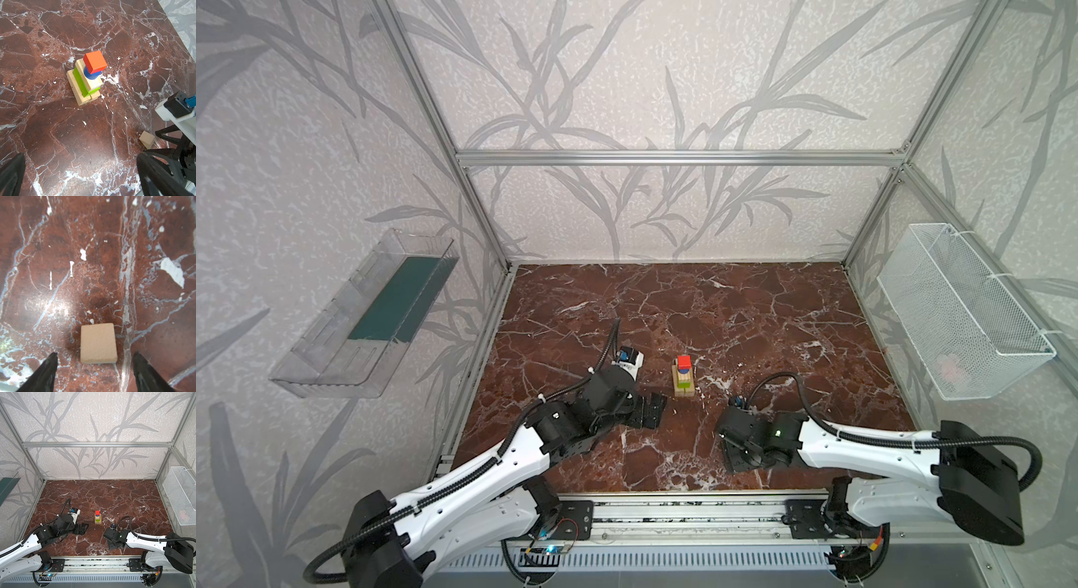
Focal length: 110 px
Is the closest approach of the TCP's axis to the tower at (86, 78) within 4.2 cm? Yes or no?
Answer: yes
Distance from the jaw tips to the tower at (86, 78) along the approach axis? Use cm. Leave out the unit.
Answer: 13.8
